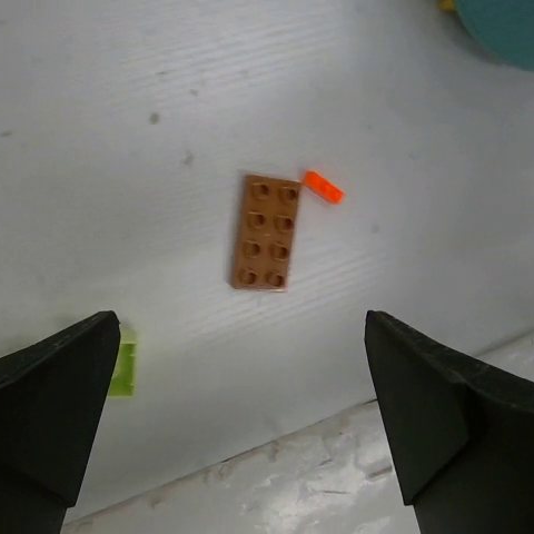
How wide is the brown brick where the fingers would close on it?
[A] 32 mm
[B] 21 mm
A
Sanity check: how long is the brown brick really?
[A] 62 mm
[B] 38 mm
A
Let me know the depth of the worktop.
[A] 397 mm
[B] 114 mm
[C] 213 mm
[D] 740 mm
C
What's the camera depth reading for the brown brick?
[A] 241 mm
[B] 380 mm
A
